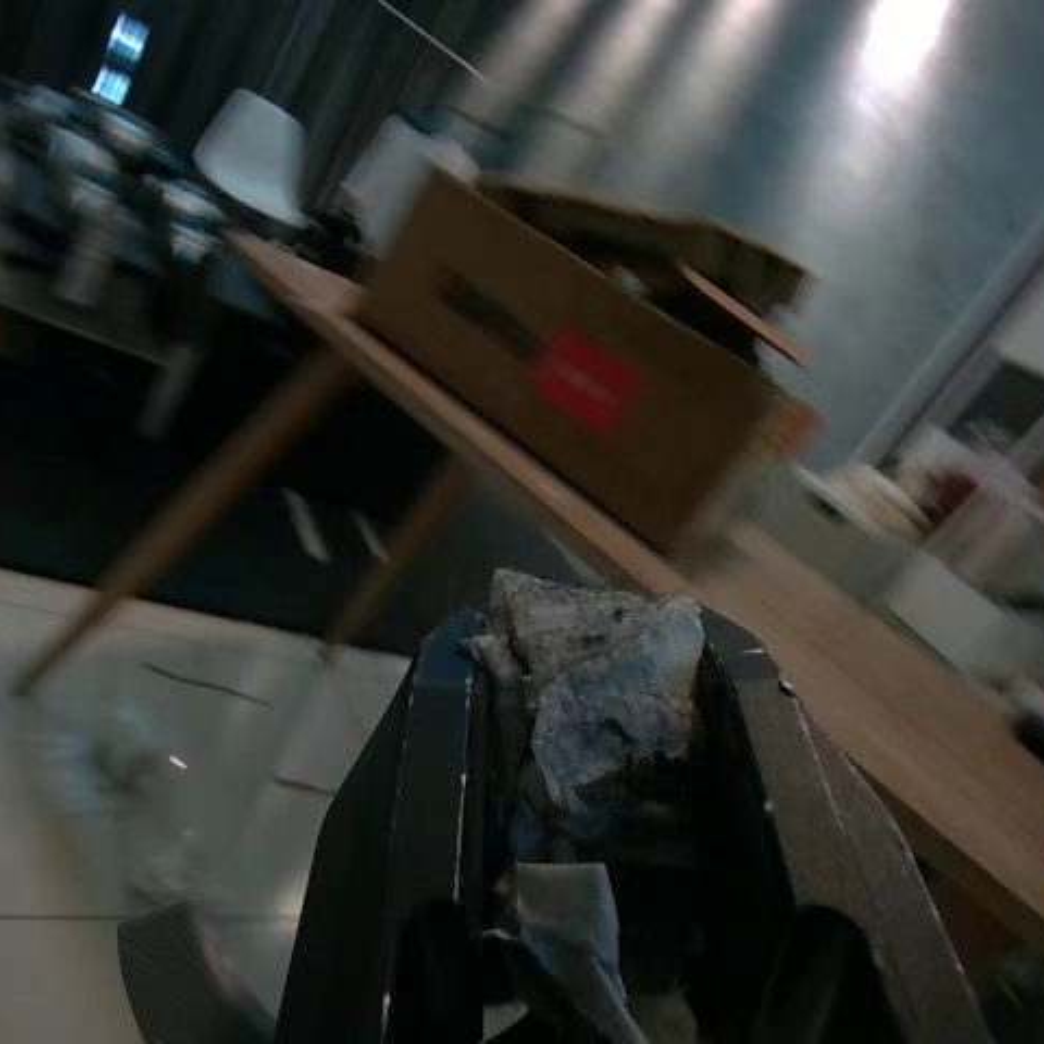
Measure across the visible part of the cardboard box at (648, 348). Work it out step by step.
Actual size ≈ 45.7 cm
Opposite edges: (429, 181), (769, 441)
Size in pixels = √((769 - 429)² + (441 - 181)²) = 428 px
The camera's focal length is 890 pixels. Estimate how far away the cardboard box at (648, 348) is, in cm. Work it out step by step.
Distance = focal length · actual size / size in pixels = 890 · 45.7 / 428 = 95.0 cm
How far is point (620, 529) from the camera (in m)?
0.879
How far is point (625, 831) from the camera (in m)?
0.081
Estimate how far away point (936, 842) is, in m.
0.606
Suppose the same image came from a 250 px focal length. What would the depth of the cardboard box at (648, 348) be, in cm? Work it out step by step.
Distance = focal length · actual size / size in pixels = 250 · 45.7 / 428 = 26.7 cm
